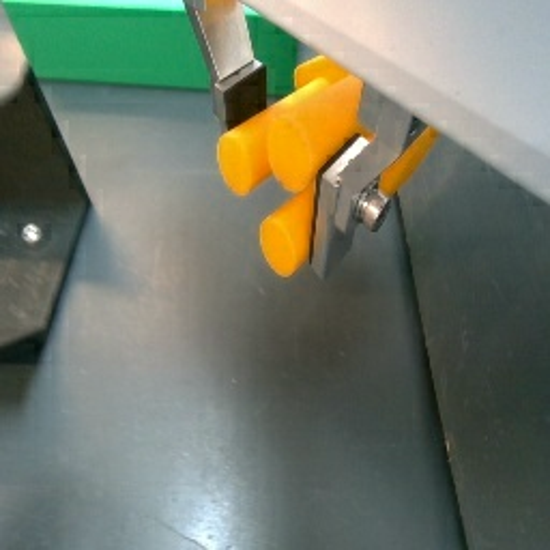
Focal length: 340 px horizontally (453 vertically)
Compute the depth of point [16, 316] in camera coordinates. (in millimetres) Format: JSON
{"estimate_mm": 181}

What is the distance between the camera and point [355, 510], in millimetres? Format: JSON
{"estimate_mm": 147}

Measured from the camera, is point [136, 370] farther than point [465, 441]? Format: JSON
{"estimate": true}

I'd like the distance from the camera to point [52, 404]. (in millimetres) Format: JSON
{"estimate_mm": 167}

Point [250, 181] — depth, in millimetres? Format: JSON
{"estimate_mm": 133}

Compute the depth of point [129, 366] in camera coordinates. (in millimetres) Format: JSON
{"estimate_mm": 176}

